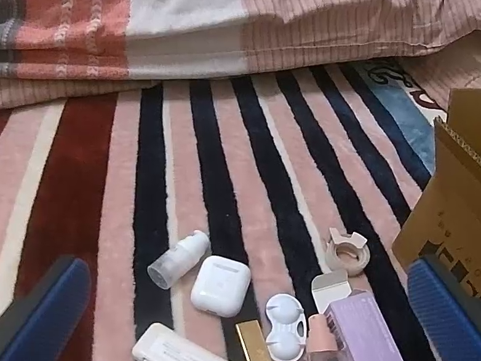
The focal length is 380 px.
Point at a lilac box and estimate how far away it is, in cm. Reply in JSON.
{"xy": [367, 339], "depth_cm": 25.5}
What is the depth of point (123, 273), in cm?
30.3
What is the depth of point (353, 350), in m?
0.248
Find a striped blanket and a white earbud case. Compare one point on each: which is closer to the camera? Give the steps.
Striped blanket: pixel (141, 211), depth ≈ 36.2 cm
White earbud case: pixel (221, 283), depth ≈ 29.9 cm
Depths: 29.9 < 36.2
Closer: white earbud case
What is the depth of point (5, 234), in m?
0.303
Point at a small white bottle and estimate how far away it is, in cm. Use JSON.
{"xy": [179, 258], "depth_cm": 30.7}
